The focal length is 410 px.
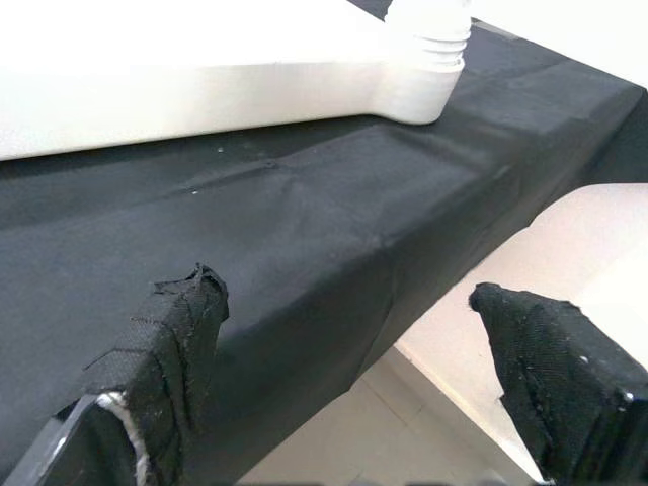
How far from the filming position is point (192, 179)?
198 mm

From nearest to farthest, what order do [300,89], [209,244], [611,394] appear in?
[611,394], [209,244], [300,89]

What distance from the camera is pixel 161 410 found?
71mm

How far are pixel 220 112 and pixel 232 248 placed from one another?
8.7 centimetres

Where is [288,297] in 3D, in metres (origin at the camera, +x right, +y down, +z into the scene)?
(-0.015, 0.019, 0.159)

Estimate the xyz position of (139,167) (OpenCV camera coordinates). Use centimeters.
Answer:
(-9.0, -3.8, 19.6)

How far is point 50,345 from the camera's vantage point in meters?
0.124

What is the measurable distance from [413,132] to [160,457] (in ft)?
0.844

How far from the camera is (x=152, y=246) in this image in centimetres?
16.2

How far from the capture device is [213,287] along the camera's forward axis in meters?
0.101

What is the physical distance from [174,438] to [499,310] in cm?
7.3

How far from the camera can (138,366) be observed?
6.5 centimetres

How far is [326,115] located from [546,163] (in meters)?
0.191

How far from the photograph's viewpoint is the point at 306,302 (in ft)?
0.538

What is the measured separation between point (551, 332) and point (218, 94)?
0.617ft

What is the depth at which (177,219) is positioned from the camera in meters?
0.176

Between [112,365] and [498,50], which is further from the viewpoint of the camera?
[498,50]

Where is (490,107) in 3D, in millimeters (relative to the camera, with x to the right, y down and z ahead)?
(136, -117, 348)

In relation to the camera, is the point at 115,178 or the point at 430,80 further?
the point at 430,80

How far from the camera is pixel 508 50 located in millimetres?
494

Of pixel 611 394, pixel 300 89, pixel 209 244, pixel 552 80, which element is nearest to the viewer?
pixel 611 394

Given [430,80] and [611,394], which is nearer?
[611,394]

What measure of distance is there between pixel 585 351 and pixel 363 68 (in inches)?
8.74
